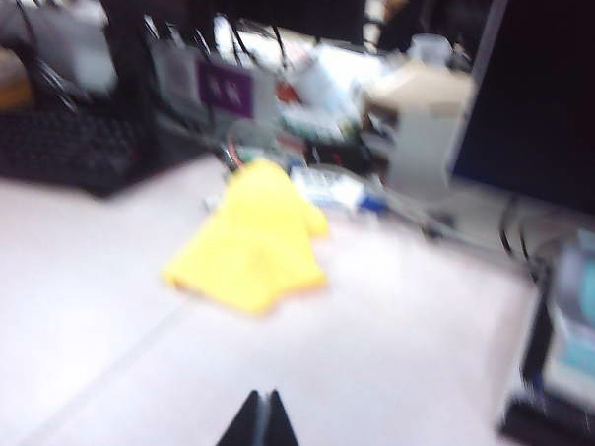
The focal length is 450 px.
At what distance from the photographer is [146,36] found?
67.6 cm

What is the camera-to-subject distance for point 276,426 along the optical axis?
0.09 metres

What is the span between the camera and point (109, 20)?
0.66 meters

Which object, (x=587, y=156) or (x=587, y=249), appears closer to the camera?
(x=587, y=156)

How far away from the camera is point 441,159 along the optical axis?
586mm

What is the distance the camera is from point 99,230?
58.9 cm

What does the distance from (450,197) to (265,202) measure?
0.845 ft

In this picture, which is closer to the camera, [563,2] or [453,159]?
[563,2]

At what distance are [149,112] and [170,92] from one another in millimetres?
61

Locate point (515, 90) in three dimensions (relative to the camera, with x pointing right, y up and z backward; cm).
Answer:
(16.2, 9.9, -33.2)

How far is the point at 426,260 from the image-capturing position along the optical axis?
577mm

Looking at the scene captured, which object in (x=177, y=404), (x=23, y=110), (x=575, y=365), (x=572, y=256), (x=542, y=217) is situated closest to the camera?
(x=575, y=365)

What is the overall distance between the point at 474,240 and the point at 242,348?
0.34 m

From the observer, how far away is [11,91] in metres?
0.76

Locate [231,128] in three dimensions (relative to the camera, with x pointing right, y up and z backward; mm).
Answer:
(-108, 156, -741)

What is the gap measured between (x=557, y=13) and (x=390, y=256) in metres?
0.34

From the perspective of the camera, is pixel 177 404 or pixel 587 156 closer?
pixel 587 156

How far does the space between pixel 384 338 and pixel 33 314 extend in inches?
14.42

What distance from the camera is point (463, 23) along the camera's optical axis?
2.519 feet

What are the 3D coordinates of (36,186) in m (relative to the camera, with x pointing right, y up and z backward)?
(-0.379, 0.053, -0.661)

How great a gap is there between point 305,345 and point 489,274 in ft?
0.86

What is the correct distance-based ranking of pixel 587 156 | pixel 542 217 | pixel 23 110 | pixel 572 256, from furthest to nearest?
1. pixel 23 110
2. pixel 542 217
3. pixel 572 256
4. pixel 587 156

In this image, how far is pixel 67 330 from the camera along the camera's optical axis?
458 millimetres
